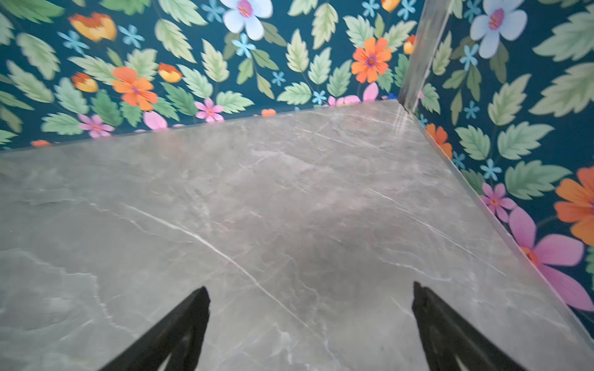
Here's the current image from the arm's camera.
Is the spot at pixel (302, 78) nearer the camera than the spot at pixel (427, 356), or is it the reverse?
The spot at pixel (427, 356) is closest.
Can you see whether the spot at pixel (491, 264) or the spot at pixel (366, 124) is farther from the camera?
The spot at pixel (366, 124) is farther.
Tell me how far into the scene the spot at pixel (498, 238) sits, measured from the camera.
Roughly 0.276 m.
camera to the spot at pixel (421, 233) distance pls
Around 0.285 m.
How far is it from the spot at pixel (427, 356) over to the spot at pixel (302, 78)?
Somewhere around 0.478 m.
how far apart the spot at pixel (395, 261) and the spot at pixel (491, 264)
About 0.115 m.
